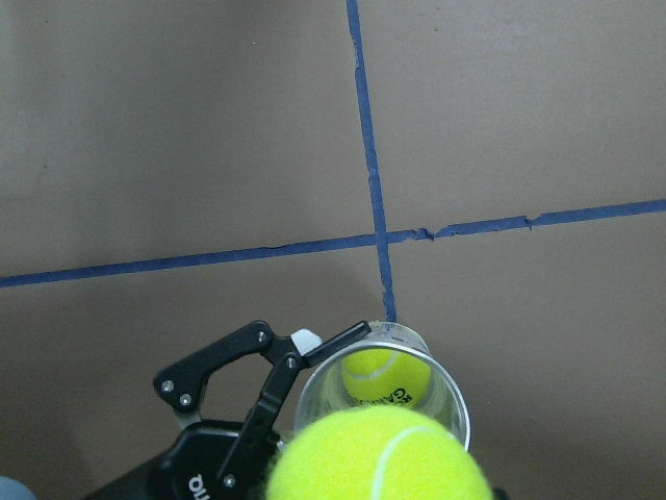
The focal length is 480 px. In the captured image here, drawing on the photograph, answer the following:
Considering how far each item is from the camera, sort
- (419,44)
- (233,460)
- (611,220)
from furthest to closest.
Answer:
(419,44) → (611,220) → (233,460)

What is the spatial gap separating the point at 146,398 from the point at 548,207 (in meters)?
0.398

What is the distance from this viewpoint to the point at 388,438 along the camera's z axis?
15.8 cm

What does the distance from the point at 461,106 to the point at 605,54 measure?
13.1 centimetres

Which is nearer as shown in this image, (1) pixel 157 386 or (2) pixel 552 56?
(1) pixel 157 386

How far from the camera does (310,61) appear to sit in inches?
17.88

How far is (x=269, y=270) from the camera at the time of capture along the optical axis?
43.9cm

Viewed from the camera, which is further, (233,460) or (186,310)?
(186,310)

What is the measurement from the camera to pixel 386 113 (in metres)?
0.440

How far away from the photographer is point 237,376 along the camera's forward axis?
434 millimetres

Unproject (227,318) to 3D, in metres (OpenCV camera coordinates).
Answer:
(-0.098, 0.064, 0.440)

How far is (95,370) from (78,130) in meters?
0.235

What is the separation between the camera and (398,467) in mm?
151

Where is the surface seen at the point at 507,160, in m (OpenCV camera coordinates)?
(0.152, -0.077, 0.422)

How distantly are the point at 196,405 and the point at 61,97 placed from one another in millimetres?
414

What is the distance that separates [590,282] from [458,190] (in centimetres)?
13.4

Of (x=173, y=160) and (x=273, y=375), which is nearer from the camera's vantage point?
(x=273, y=375)

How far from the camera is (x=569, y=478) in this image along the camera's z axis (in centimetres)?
39.0

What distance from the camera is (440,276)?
41.9 centimetres

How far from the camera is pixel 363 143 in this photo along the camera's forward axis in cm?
44.0

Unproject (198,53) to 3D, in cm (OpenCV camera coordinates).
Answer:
(-13.3, -19.0, 47.0)

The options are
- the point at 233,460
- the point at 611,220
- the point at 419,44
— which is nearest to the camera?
the point at 233,460

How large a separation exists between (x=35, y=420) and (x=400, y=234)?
38.3 cm
